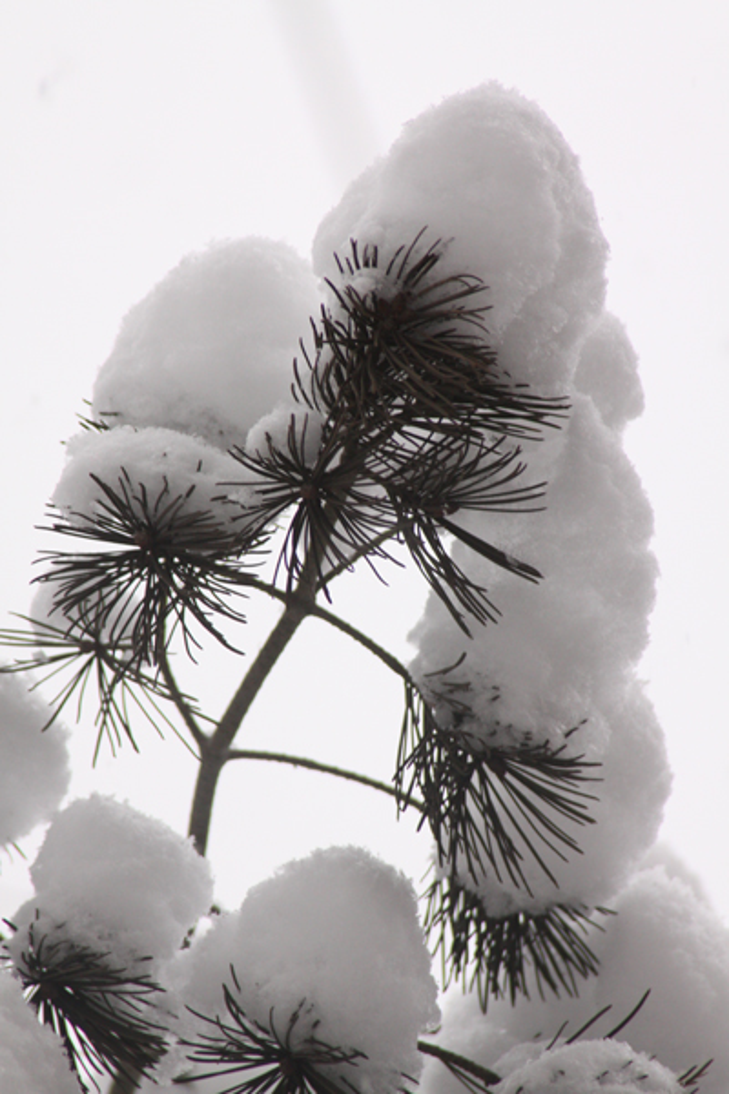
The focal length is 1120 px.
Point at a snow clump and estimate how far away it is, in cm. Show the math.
Location: (584, 471)
Opposite edges: (474, 92), (605, 901)
Size in the image = sqrt((605 - 474)^2 + (901 - 92)^2) = 820 px
Physical size ≈ 40.1 cm
Distance = focal length * physical size / size in the image = 1120 * 40.1 / 820 = 54.8 cm
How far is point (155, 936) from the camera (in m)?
0.53
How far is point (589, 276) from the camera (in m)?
0.51
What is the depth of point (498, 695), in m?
0.54
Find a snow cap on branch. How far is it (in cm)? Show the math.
Location: (489, 221)
Opposite edges: (405, 126), (584, 327)
Size in the image = sqrt((584 - 405)^2 + (327 - 126)^2) = 269 px
Physical size ≈ 11.4 cm
Distance = focal length * physical size / size in the image = 1120 * 11.4 / 269 = 47.5 cm
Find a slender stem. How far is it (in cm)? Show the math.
Location: (234, 722)
Opposite edges: (195, 848), (292, 602)
Size in the image = sqrt((292 - 195)^2 + (848 - 602)^2) = 264 px
Physical size ≈ 13.7 cm
Distance = focal length * physical size / size in the image = 1120 * 13.7 / 264 = 58.1 cm
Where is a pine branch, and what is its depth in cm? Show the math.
Location: (489, 792)
Opposite edges: (403, 728), (578, 852)
Size in the image = sqrt((578 - 403)^2 + (852 - 728)^2) = 214 px
Physical size ≈ 10.5 cm
Distance = focal length * physical size / size in the image = 1120 * 10.5 / 214 = 55.0 cm
